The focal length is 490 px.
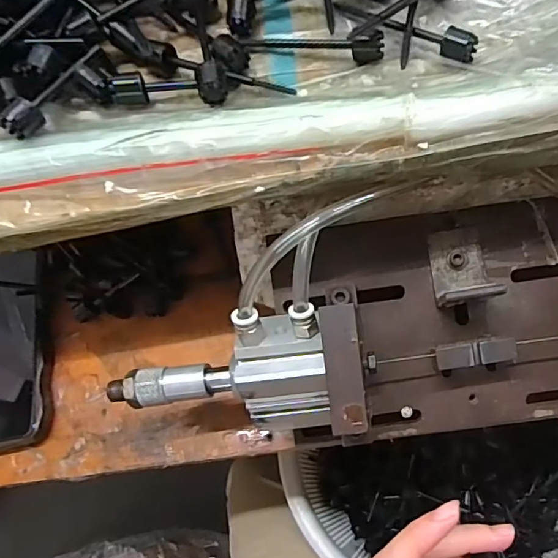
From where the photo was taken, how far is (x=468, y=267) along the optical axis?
0.310 m

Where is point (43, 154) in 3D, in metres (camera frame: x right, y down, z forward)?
(-0.111, -0.058, 0.286)

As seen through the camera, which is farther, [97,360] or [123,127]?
[97,360]

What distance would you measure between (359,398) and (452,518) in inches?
3.30

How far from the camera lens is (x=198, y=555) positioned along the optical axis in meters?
0.619

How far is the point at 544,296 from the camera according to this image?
11.92 inches

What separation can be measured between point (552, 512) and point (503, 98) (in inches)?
16.36

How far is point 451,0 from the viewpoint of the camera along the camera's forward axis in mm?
293

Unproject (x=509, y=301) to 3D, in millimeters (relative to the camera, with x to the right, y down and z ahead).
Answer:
(156, 14, 307)

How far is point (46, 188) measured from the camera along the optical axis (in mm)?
289

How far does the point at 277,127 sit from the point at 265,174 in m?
0.023

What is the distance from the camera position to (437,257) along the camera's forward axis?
31.5 centimetres

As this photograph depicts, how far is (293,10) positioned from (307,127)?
98 millimetres

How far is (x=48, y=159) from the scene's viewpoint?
11.24 inches

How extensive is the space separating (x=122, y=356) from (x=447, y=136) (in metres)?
0.288

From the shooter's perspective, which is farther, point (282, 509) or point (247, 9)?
point (282, 509)

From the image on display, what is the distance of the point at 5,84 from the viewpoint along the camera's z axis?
298 millimetres

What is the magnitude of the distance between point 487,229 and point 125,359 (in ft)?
0.935

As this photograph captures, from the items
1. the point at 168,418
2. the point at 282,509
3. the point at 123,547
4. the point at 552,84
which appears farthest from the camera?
the point at 123,547

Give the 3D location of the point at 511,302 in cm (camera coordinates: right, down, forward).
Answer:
(15.7, 1.5, 30.6)

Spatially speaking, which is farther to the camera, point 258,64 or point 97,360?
point 97,360

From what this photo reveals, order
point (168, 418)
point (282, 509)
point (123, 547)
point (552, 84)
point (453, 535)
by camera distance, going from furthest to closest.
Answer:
1. point (123, 547)
2. point (282, 509)
3. point (168, 418)
4. point (552, 84)
5. point (453, 535)

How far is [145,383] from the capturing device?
30.9 centimetres
